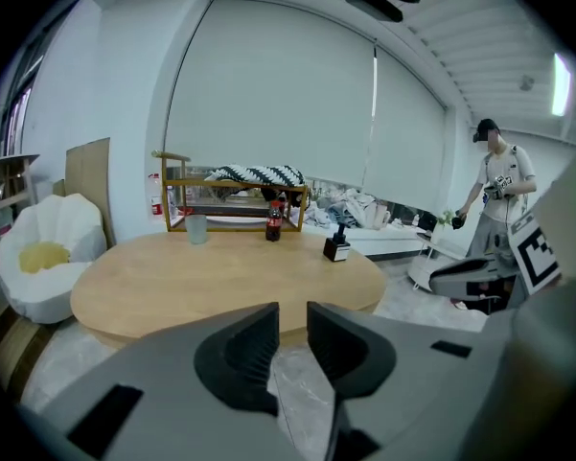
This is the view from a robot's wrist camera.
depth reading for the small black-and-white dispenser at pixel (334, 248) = 47.3 centimetres
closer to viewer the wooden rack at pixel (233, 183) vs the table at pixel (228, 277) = the table
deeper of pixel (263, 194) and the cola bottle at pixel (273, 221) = pixel (263, 194)
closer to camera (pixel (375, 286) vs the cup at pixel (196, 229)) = pixel (375, 286)
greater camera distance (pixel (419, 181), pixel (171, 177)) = pixel (419, 181)
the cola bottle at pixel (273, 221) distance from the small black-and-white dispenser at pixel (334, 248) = 25.0 centimetres
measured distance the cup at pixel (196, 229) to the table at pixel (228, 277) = 23.9 centimetres
